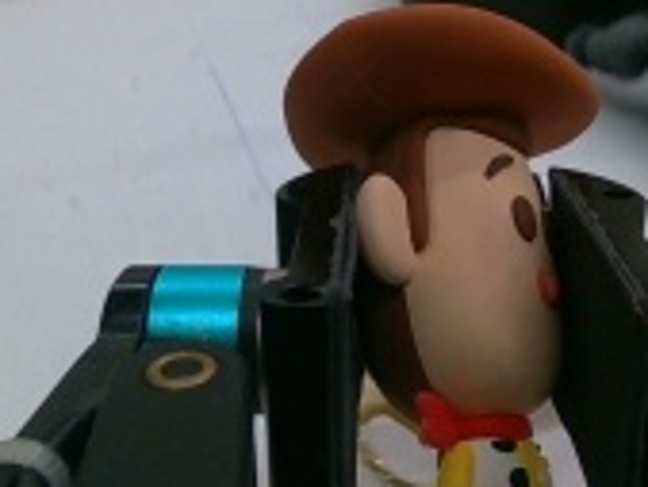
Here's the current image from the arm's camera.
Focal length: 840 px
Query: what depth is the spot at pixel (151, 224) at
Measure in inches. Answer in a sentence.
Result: The distance from the camera to the spot at pixel (151, 224) is 10.3 in.
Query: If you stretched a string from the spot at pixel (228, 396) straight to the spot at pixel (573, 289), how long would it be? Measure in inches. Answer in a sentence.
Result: In the real scene, the spot at pixel (228, 396) and the spot at pixel (573, 289) are separated by 1.7 in, point to point.
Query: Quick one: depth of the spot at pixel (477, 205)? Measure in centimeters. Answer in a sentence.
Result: The spot at pixel (477, 205) sits 10.2 cm from the camera.
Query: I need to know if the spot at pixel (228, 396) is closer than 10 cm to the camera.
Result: yes
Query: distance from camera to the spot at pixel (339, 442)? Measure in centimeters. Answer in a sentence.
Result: The z-distance from the camera to the spot at pixel (339, 442) is 8.1 cm.
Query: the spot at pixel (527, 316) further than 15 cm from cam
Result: no
